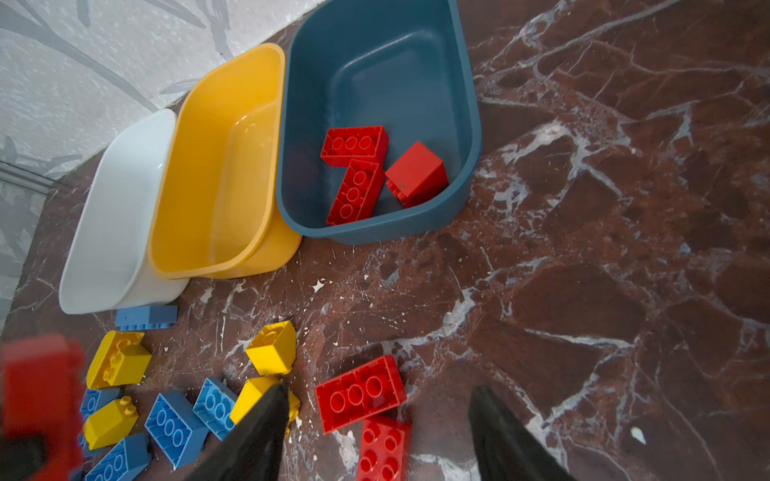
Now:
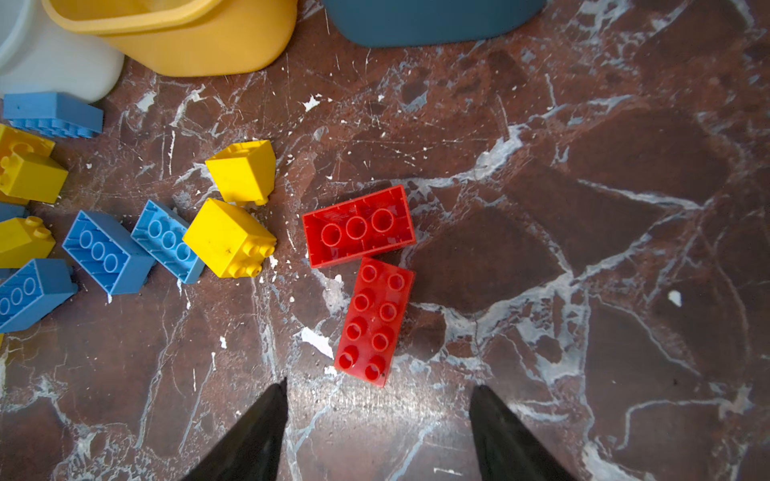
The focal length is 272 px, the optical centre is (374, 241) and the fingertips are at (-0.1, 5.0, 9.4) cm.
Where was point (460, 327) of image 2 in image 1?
[457, 478]
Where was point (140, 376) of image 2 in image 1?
out of view
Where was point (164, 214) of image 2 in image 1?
[217, 388]
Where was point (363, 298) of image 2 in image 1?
[366, 460]
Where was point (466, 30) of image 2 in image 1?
[419, 227]
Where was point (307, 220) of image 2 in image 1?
[319, 391]
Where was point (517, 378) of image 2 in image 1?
out of view
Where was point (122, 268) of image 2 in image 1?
[185, 442]
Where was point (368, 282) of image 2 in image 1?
[369, 445]
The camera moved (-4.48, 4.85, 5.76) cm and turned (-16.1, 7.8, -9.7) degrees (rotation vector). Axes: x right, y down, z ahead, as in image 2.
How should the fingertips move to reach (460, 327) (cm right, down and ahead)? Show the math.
Match in image 1: (457, 478)
Lens distortion: small
Corrected for the turn = (457, 478) rotated by (16.1, -7.8, 9.7) degrees = (380, 370)
Parallax in x = 380 - 460 = -80 px
Pixels from centre = 380 - 374 = 6 px
Depth = (focal length × move right - pixels from centre × move ahead) / parallax = (272 × (-4.48) - 6 × 5.76) / (-80) = (-1218.56 - 34.56) / (-80) = -1253.12 / (-80) = 15.7 cm
Right of the camera ≈ 4.9 cm
Down from the camera ≈ 4.6 cm
From the fingertips = (right, down, depth) - fingertips = (4.9, 4.6, 15.7) - (-0.1, 5.0, 9.4) = (5.0, -0.4, 6.3) cm
Between the fingers? no
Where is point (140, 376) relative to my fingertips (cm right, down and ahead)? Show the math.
Match in image 1: out of view, so can't triangulate
Depth by eye ≈ 21.3 cm
Right of the camera ≈ -18.4 cm
Down from the camera ≈ 9.9 cm
From the fingertips = (right, down, depth) - fingertips = (-18.4, 9.9, 21.3) - (-0.1, 5.0, 9.4) = (-18.3, 4.9, 11.9) cm
Between the fingers? no
